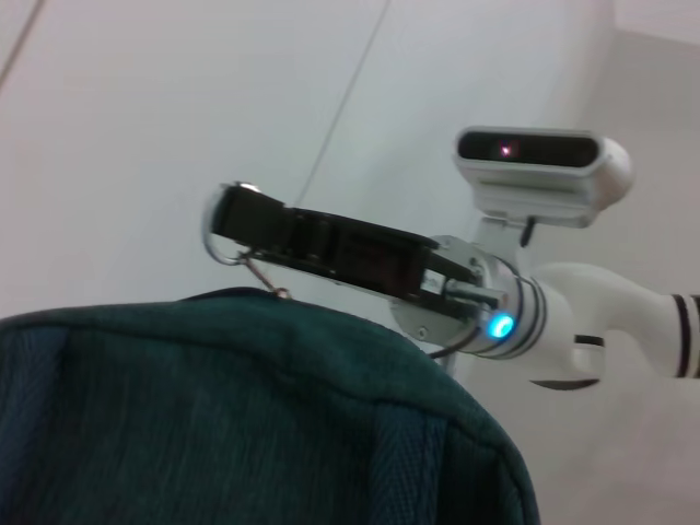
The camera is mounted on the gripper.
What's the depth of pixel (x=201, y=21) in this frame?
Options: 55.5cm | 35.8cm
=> 55.5cm
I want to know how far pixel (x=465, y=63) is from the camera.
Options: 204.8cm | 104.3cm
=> 104.3cm
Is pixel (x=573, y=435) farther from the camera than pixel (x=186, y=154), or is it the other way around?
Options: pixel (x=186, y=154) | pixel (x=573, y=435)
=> pixel (x=573, y=435)
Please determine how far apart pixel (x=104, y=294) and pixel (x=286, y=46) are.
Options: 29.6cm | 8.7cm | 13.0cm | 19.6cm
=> 29.6cm
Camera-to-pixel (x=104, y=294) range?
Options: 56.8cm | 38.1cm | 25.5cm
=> 56.8cm
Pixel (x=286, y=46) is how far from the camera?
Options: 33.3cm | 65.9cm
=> 65.9cm
